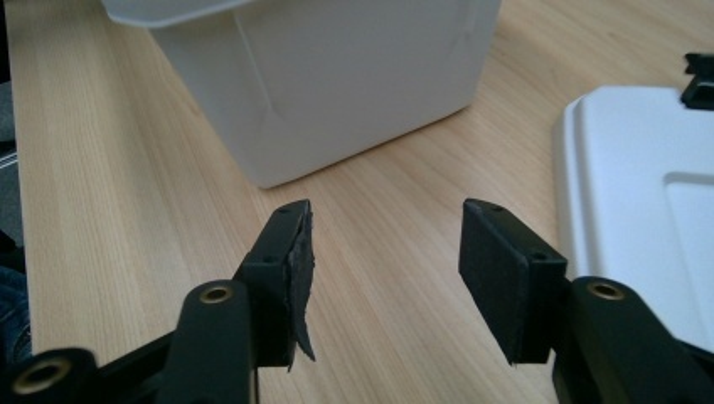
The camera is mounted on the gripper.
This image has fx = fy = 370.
### Could you estimate how far the point at (x=447, y=125) is from the camera in centimetres? Roughly is fine. Format: JSON
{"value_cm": 24}

### I want to know how far the point at (x=506, y=382) is from the camera. Use centimetres. Roughly is fine. Format: JSON
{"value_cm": 16}

### The point at (x=266, y=212) vs the point at (x=448, y=388), which is nearer the lens? Format: JSON
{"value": "point at (x=448, y=388)"}

